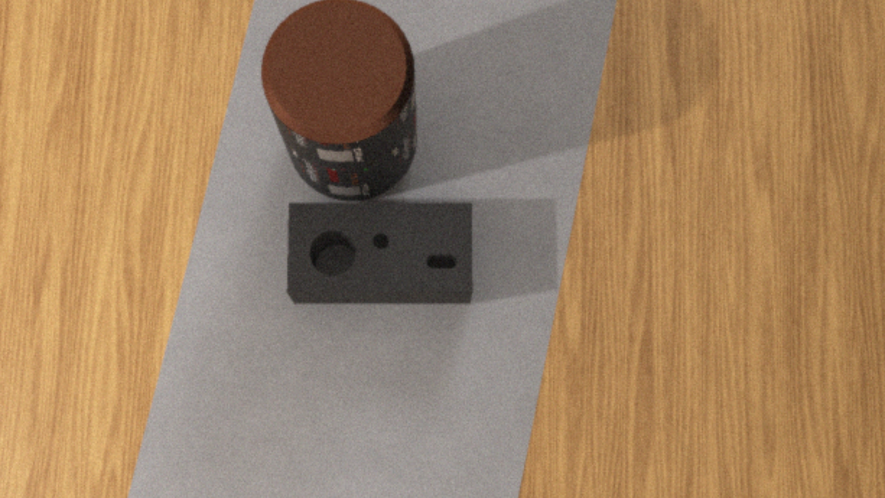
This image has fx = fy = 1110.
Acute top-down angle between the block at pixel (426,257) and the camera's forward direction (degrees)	87
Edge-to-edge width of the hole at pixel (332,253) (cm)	2.5
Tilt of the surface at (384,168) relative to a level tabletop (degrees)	90
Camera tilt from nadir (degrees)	13
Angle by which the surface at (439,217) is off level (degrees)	0
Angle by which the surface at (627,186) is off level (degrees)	0
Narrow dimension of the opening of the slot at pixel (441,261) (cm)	0.8
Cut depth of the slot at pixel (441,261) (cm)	1.2
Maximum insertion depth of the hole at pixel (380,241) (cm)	0.7
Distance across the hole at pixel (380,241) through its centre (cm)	0.9
